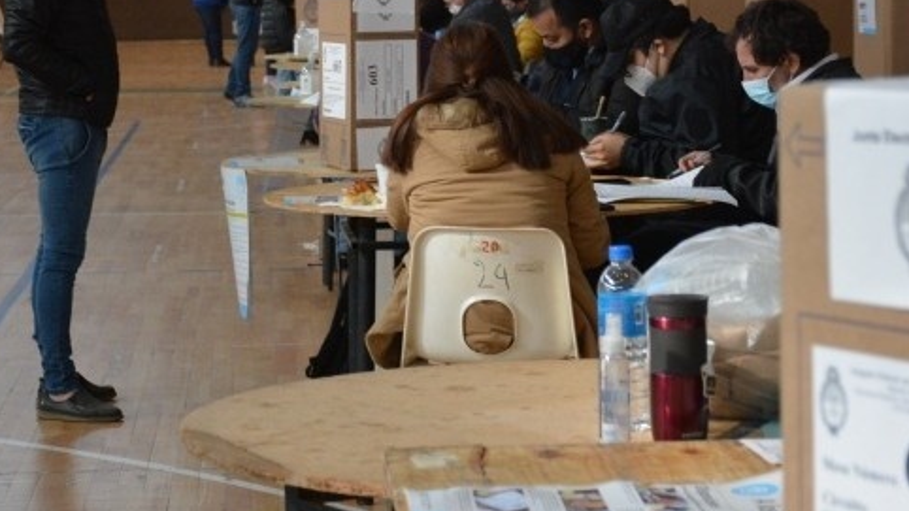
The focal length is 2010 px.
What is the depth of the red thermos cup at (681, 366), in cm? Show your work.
Edges: (677, 293), (677, 441)
Real span ≈ 16.4 cm
Span in pixels = 441 − 293 = 148 px
Depth = focal length × real span / span in pixels = 2010 × 16.4 / 148 = 222.7 cm
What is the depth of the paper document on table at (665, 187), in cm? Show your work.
Edges: (593, 188), (725, 189)
Real span ≈ 32.0 cm
Span in pixels = √((725 − 593)² + (189 − 188)²) = 132 px
Depth = focal length × real span / span in pixels = 2010 × 32.0 / 132 = 487.3 cm
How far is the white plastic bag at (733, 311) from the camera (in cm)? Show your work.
Edges: (717, 227), (716, 418)
Real span ≈ 22.6 cm
Span in pixels = √((717 − 716)² + (418 − 227)²) = 191 px
Depth = focal length × real span / span in pixels = 2010 × 22.6 / 191 = 237.8 cm
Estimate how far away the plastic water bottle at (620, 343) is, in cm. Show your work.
Edges: (620, 243), (625, 441)
Real span ≈ 23.4 cm
Span in pixels = √((625 − 620)² + (441 − 243)²) = 198 px
Depth = focal length × real span / span in pixels = 2010 × 23.4 / 198 = 237.5 cm
